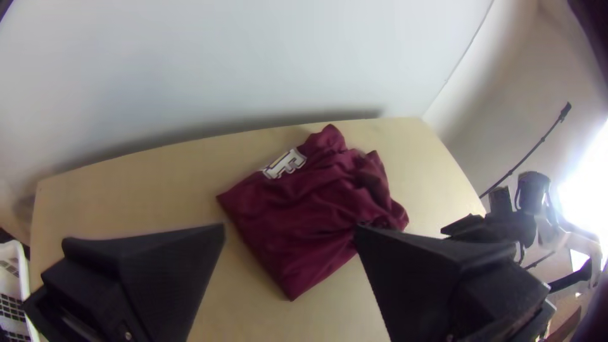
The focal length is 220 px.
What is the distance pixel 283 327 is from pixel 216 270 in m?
0.13

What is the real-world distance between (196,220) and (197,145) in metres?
0.16

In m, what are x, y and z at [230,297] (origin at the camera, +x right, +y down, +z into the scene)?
(-0.084, 0.175, 0.271)

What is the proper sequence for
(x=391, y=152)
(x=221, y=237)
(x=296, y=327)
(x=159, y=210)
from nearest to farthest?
1. (x=221, y=237)
2. (x=296, y=327)
3. (x=159, y=210)
4. (x=391, y=152)

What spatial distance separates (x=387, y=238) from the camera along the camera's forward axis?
74 mm

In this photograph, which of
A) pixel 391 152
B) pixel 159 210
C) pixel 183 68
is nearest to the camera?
pixel 159 210

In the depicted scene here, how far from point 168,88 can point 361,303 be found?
1.835ft

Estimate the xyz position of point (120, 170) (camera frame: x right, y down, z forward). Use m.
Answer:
(-0.333, -0.010, 0.338)

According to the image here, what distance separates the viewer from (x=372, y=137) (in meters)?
0.55

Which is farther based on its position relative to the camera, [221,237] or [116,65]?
[116,65]

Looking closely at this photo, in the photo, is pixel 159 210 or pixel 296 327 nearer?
pixel 296 327

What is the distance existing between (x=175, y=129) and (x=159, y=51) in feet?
0.71

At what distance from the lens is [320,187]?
374 millimetres

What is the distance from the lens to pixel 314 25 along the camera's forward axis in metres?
0.41

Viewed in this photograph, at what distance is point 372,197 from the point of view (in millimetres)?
378

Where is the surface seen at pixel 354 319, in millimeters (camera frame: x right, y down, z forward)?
(105, 231, 283)

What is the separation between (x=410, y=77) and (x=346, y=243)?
695 mm

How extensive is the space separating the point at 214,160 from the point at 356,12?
1.554 ft

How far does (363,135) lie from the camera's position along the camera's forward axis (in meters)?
0.54

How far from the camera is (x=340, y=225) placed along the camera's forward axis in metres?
0.33

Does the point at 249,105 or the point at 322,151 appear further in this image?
the point at 249,105

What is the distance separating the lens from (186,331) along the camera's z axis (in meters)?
0.06

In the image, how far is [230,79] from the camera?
1.479 ft
